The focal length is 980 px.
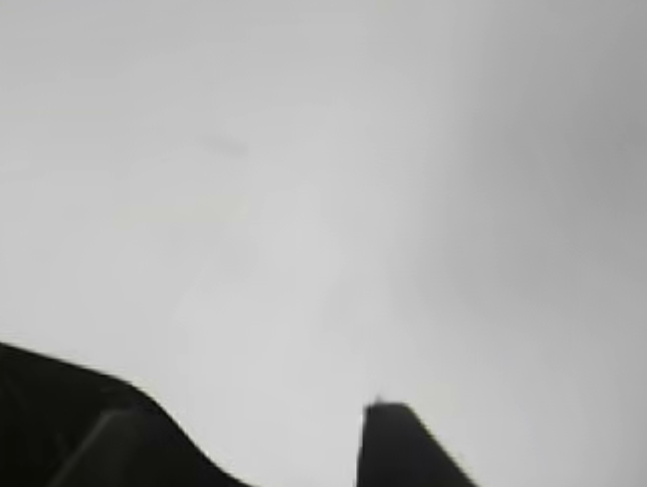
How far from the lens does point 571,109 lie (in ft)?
0.988

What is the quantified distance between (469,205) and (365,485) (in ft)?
0.681

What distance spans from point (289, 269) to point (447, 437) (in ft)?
0.246

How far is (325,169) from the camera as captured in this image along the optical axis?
1.051ft

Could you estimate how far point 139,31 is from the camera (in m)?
0.331

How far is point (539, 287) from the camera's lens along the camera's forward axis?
0.308m

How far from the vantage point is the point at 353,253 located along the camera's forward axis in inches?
12.61

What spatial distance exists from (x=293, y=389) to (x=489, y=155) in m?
0.100

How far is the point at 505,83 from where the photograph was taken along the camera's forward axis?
30.5 cm

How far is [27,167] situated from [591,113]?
190 mm

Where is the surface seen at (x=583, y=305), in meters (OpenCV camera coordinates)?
(0.079, 0.019, 0.305)

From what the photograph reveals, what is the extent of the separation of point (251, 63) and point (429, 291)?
9.4 cm

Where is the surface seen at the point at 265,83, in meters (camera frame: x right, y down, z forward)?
(-0.019, -0.052, 0.322)

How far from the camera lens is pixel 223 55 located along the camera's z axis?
0.325 m

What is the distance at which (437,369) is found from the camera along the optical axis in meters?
0.317

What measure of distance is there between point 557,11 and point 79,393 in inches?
8.06

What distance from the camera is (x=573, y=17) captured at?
299 millimetres

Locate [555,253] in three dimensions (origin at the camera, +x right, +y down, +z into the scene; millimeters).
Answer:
(71, 3, 306)
